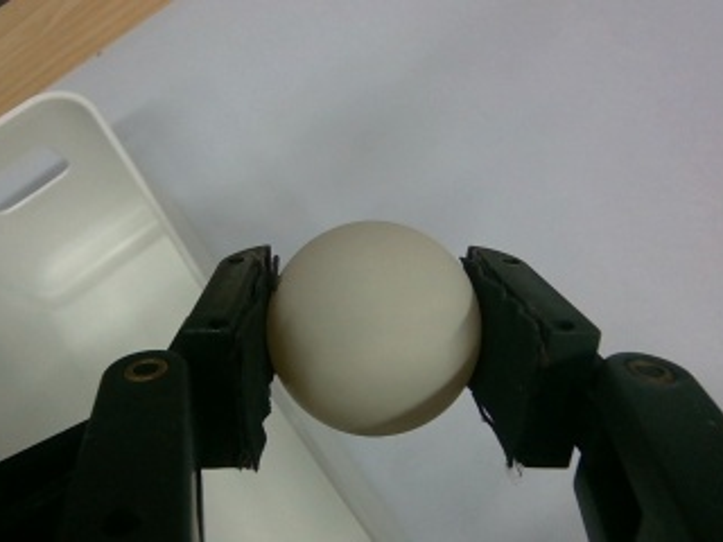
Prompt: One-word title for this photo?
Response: Grip

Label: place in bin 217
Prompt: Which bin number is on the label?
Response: Bin 217

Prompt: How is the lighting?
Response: The lighting is soft and somewhat dim.

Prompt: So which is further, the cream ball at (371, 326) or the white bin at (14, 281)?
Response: The white bin

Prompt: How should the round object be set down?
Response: Gently, so it doesn't roll

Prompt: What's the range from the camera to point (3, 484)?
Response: ~0.058 meters

